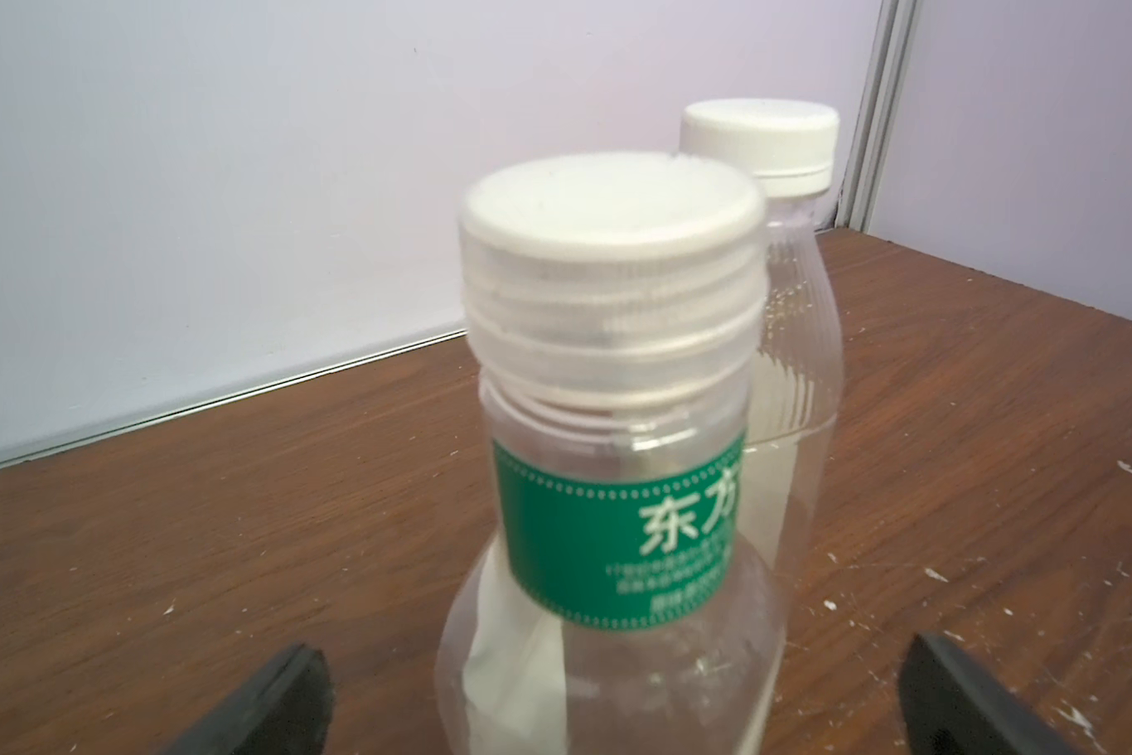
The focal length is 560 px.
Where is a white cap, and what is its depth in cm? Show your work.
Location: (765, 137)
Opposite edges: (680, 139), (834, 153)
Apparent size = √((834 − 680)² + (153 − 139)²) = 155 px
Physical size ≈ 3.9 cm
Distance from the camera = focal length × physical size / apparent size = 560 × 3.9 / 155 = 14.1 cm
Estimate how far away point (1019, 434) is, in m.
0.354
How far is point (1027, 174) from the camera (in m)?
0.553
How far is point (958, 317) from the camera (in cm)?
48.7
